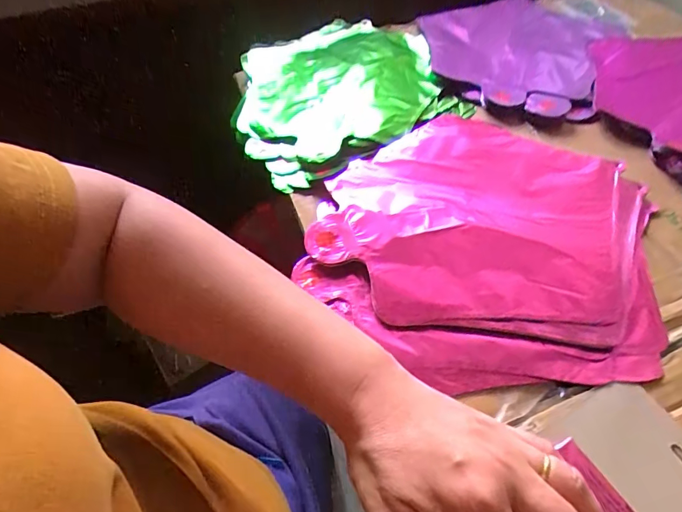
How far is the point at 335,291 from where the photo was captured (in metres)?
0.326

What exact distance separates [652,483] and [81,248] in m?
0.342

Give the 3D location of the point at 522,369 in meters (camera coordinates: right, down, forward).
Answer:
(0.120, 0.075, 0.284)

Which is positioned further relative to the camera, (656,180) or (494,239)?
(656,180)

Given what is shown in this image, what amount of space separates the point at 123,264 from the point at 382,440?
17.0 cm

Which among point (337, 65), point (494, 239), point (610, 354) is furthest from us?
point (337, 65)

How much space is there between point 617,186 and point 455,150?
0.141m

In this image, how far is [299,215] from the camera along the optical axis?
1.270ft

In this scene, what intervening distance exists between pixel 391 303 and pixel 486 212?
4.59 inches

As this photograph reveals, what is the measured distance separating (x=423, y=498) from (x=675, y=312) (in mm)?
238

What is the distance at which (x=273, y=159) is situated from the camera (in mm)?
427

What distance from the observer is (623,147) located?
41.9 centimetres

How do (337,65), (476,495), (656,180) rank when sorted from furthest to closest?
(337,65)
(656,180)
(476,495)

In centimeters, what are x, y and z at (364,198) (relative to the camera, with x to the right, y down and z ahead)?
(2.0, -4.9, 36.7)

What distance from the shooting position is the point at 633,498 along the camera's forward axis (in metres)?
0.237

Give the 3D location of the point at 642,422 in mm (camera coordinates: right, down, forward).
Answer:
(183, 101, 261)

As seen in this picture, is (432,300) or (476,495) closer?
(476,495)

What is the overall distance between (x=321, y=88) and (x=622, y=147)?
1.049ft

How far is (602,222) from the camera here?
0.345 meters

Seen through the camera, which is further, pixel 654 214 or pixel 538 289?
pixel 654 214

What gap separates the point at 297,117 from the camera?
1.562ft

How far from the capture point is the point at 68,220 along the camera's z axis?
23.0 centimetres

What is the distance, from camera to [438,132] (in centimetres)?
43.8
